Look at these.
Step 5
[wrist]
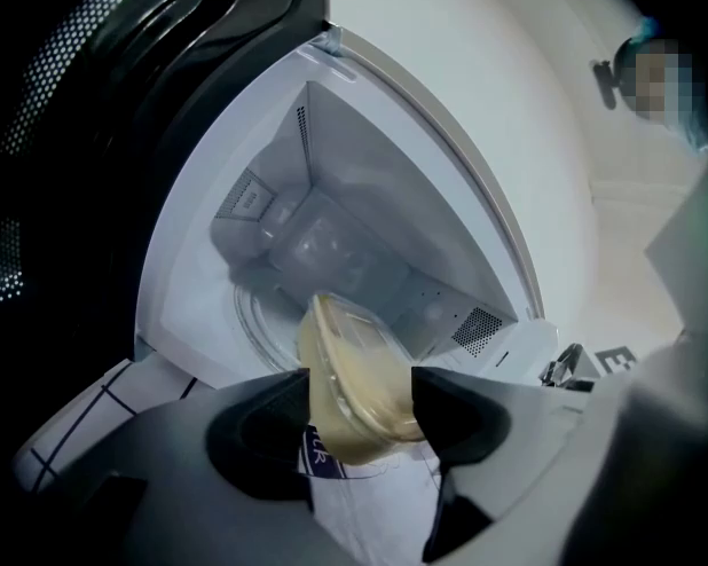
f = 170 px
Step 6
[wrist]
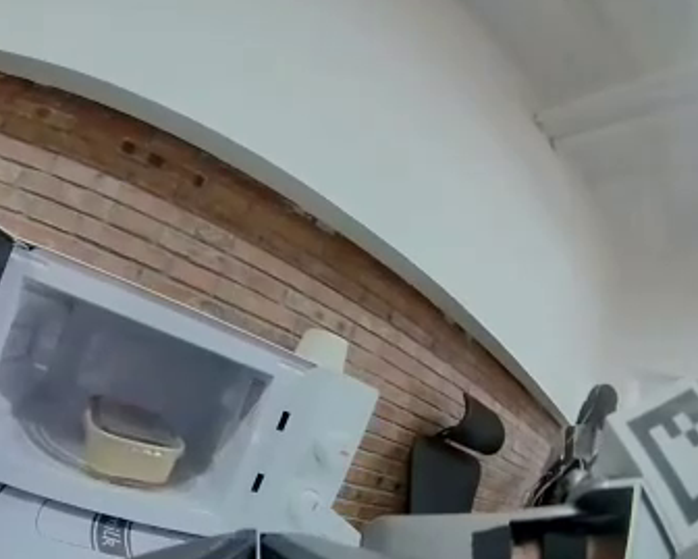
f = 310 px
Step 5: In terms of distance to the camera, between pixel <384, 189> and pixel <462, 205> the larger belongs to pixel <384, 189>.
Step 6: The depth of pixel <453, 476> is 41.2 inches.
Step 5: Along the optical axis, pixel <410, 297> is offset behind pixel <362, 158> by 8.9 inches.
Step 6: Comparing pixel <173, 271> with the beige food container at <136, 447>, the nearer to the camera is the beige food container at <136, 447>.
